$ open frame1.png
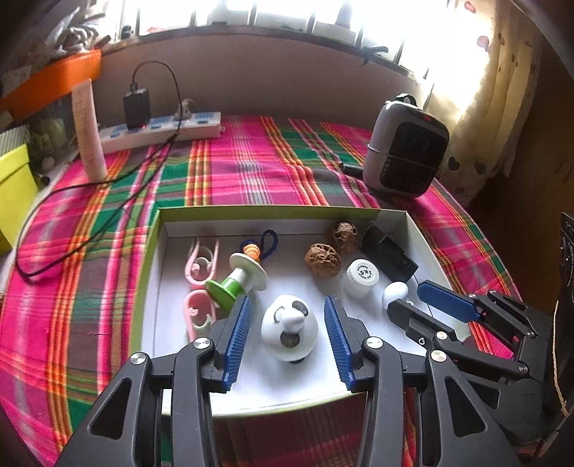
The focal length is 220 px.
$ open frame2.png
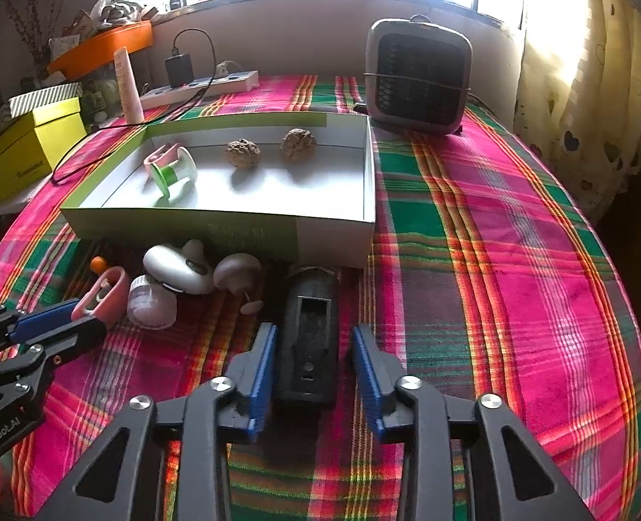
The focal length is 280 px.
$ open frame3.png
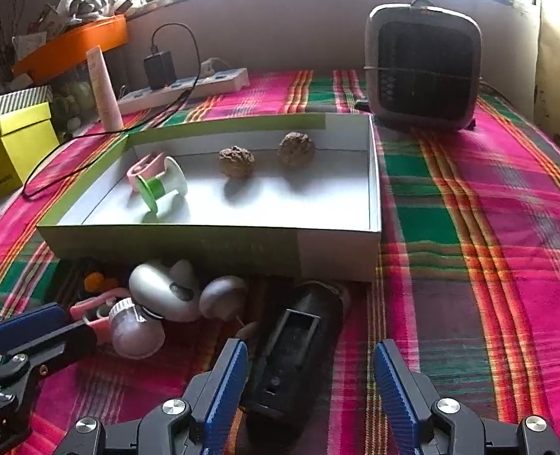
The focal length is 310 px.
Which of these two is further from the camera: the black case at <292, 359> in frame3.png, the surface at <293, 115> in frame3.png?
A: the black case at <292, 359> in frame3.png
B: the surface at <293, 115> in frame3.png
B
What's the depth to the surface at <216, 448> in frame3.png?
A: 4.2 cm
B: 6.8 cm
B
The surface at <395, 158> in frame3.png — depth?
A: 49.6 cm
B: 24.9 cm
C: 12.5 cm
B
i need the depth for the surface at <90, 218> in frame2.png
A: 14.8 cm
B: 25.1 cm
A
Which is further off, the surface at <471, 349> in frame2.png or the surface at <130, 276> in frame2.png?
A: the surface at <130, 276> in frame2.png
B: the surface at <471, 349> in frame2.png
A
